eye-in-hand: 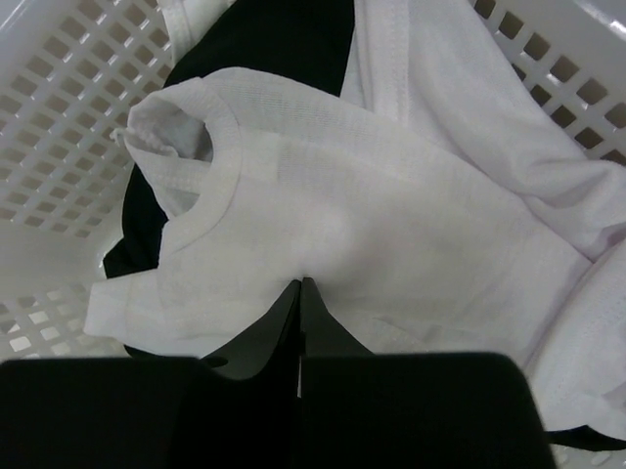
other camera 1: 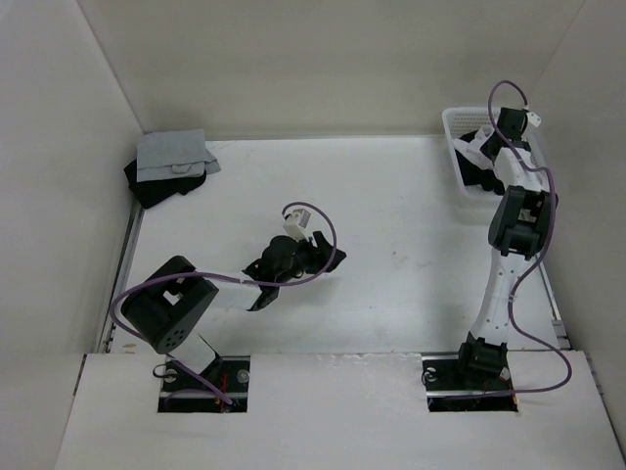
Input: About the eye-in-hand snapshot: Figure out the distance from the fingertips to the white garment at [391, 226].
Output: 42 mm
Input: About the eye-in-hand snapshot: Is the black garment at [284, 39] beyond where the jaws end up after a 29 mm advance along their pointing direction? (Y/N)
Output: Y
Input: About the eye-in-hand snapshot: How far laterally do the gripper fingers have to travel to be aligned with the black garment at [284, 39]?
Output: 6 mm left
